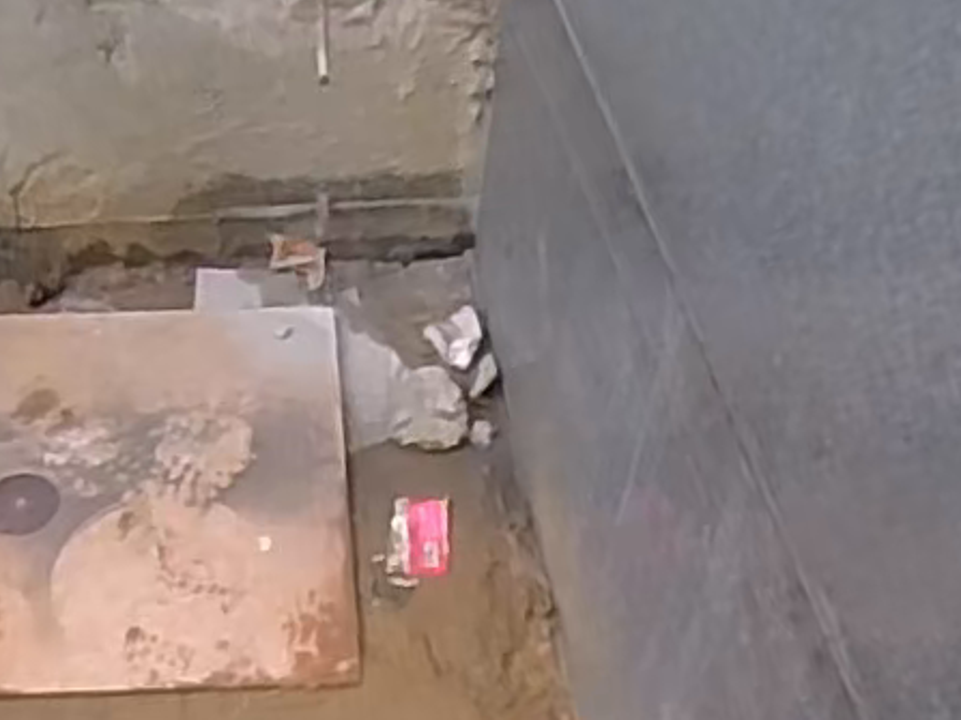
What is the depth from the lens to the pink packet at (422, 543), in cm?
156.8
